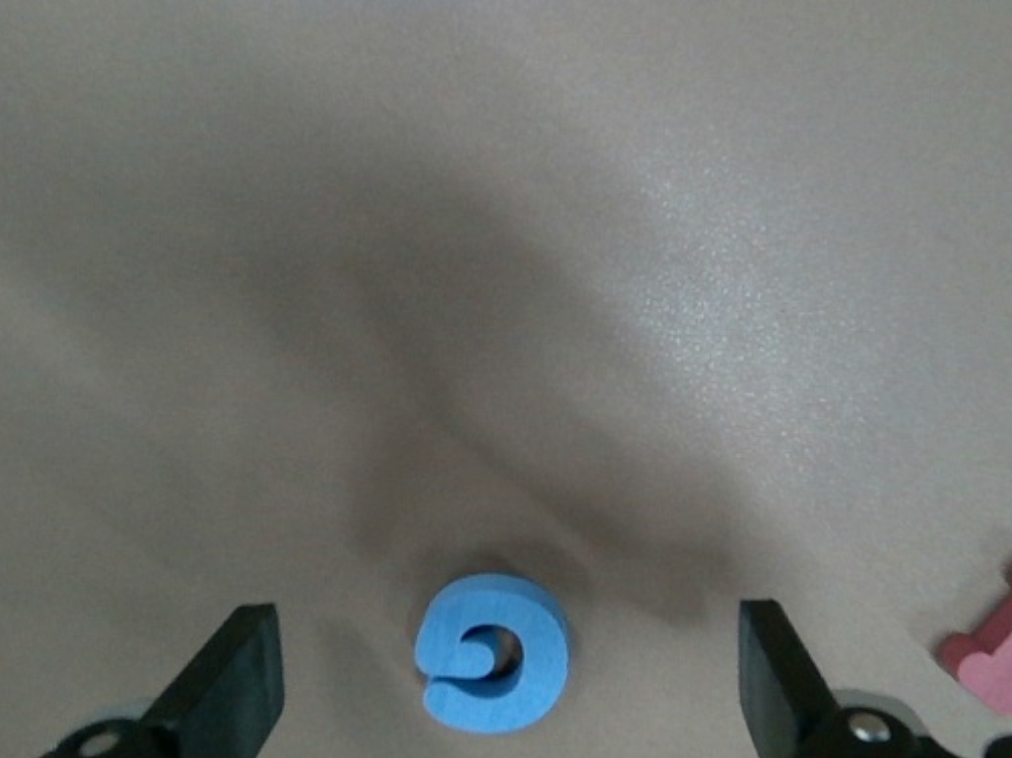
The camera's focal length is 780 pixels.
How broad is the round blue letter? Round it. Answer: 3 cm
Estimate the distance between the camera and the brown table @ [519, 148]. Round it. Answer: 15 cm
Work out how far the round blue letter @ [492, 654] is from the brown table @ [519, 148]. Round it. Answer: 10 cm
